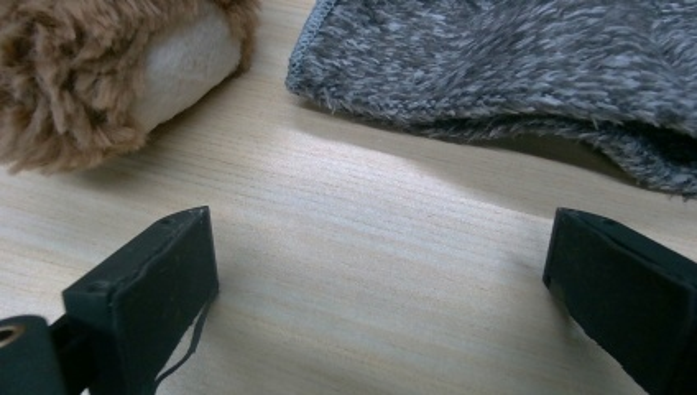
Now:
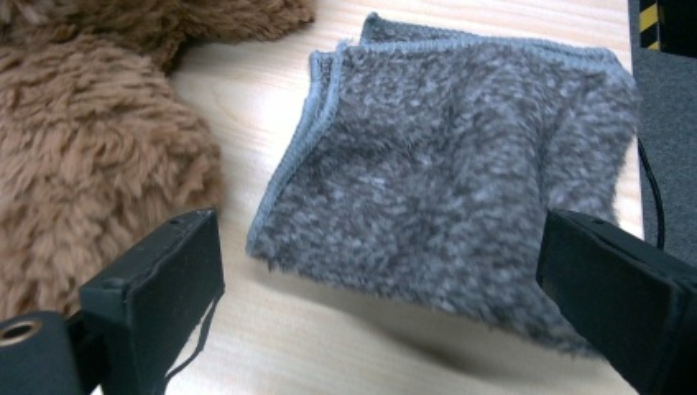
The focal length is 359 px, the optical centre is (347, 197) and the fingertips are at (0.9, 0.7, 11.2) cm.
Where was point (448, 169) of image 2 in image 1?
[517, 4]
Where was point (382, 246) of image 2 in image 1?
[450, 71]
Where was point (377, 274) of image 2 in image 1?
[449, 92]
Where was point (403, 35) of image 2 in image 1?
out of view
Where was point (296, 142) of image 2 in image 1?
out of view
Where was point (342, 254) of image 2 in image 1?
[403, 83]
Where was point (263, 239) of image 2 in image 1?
[310, 60]
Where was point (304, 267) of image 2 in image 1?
[359, 95]
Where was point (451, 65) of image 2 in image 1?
out of view
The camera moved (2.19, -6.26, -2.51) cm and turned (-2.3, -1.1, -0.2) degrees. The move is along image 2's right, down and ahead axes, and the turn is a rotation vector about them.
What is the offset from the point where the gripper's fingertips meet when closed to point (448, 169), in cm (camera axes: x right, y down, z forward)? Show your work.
Same point in image 1: (517, 4)
Lens distortion: small
Without the rotation = (517, 4) rotated by (2.3, 1.1, 0.2) degrees = (530, -16)
Disparity in y = -16 − 169 = -185 px
Pixels from centre = -16 − 197 = -213 px
Depth = (focal length × move down − pixels from centre × move ahead) ÷ disparity = (359 × (-6.26) − (-213) × (-2.51)) ÷ (-185) = (-2247.34 − 534.63) ÷ (-185) = -2781.97 ÷ (-185) = 15.0 cm
Right of the camera = (x − centre x) × depth ÷ focal length = (448 − 347) × 15.0 ÷ 359 = 4.2 cm
Down from the camera = (y − centre y) × depth ÷ focal length = (169 − 197) × 15.0 ÷ 359 = -1.2 cm
Offset = (right, down, depth) − fingertips = (4.2, -1.2, 15.0) − (0.9, 0.7, 11.2) = (3.3, -1.9, 3.8) cm
Between the fingers? no
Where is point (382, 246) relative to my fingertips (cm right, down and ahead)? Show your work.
Same point in image 1: (450, 71)
Lens distortion: small
Without the rotation = (450, 71) rotated by (2.3, 1.1, 0.2) degrees = (460, 54)
Disparity in y = 54 − 246 = -192 px
Pixels from centre = 54 − 197 = -143 px
Depth = (focal length × move down − pixels from centre × move ahead) ÷ disparity = (359 × (-6.26) − (-143) × (-2.51)) ÷ (-192) = (-2247.34 − 358.93) ÷ (-192) = -2606.27 ÷ (-192) = 13.6 cm
Right of the camera = (x − centre x) × depth ÷ focal length = (382 − 347) × 13.6 ÷ 359 = 1.3 cm
Down from the camera = (y − centre y) × depth ÷ focal length = (246 − 197) × 13.6 ÷ 359 = 1.9 cm
Offset = (right, down, depth) − fingertips = (1.3, 1.9, 13.6) − (0.9, 0.7, 11.2) = (0.4, 1.2, 2.4) cm
Between the fingers? no
